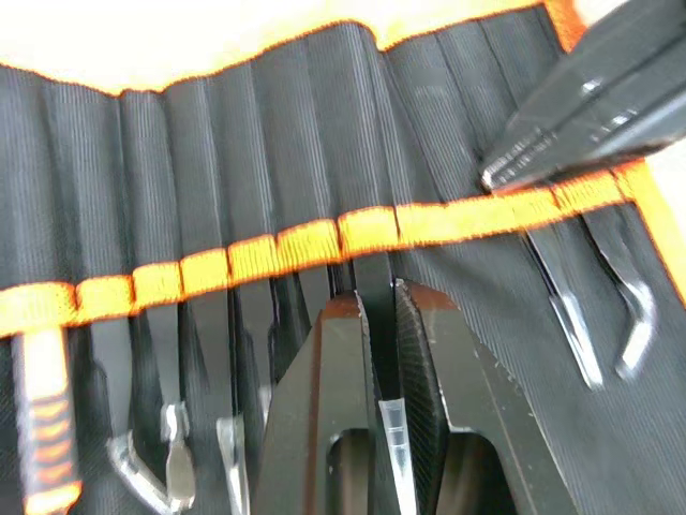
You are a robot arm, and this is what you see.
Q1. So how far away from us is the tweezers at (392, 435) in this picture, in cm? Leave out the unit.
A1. 9.4

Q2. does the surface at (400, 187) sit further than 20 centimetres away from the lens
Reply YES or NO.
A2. NO

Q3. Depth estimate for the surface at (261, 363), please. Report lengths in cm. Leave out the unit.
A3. 10.2

